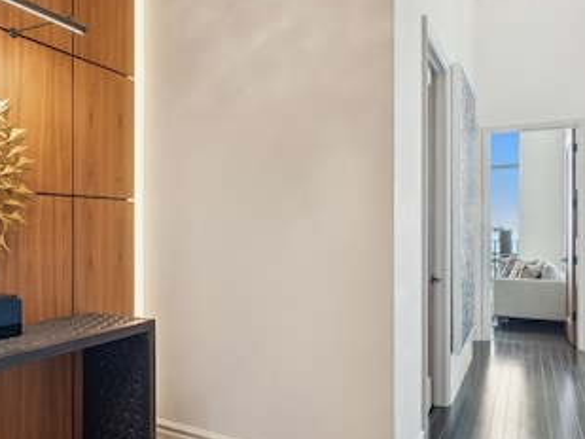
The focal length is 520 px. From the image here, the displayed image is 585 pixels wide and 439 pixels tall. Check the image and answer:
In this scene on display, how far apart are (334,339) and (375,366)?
223 millimetres

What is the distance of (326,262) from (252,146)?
27.9 inches

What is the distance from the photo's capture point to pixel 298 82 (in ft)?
8.50

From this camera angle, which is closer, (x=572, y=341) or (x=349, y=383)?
(x=349, y=383)

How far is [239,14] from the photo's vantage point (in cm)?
276

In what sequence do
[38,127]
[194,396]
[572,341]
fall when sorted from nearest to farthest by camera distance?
[38,127] < [194,396] < [572,341]

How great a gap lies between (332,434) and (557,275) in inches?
232

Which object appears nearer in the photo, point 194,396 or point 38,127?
point 38,127

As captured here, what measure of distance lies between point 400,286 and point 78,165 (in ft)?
5.51

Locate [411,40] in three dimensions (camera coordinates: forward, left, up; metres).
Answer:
(2.84, -0.58, 0.90)

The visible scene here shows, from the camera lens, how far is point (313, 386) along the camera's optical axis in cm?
250

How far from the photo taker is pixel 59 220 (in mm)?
2383

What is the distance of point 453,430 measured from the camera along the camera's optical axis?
132 inches

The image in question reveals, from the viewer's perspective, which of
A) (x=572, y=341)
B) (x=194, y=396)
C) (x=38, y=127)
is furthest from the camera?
(x=572, y=341)

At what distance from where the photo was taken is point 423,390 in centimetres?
295

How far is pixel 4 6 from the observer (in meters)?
2.17

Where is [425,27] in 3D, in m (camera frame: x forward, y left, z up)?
(3.11, -0.71, 1.06)

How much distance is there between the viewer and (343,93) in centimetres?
249

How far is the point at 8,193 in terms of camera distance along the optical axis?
201 centimetres

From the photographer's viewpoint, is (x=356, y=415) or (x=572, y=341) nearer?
(x=356, y=415)

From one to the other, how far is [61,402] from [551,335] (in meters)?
5.93

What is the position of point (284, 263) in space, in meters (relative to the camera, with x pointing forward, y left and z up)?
(2.59, 0.05, -0.23)

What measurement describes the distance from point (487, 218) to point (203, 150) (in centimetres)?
441
